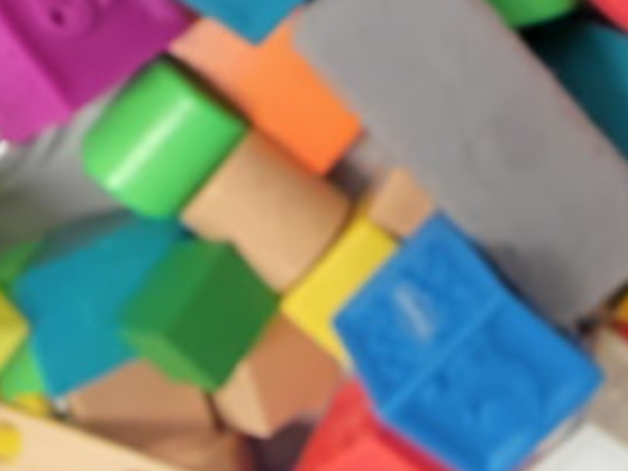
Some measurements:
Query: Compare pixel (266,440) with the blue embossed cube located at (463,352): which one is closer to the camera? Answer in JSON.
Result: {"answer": "blue embossed cube located at (463,352)"}
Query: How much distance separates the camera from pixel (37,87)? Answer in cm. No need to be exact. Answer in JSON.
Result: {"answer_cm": 34}
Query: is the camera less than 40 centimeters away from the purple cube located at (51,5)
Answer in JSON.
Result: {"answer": true}
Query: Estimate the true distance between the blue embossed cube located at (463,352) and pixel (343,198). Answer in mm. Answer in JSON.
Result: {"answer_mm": 91}
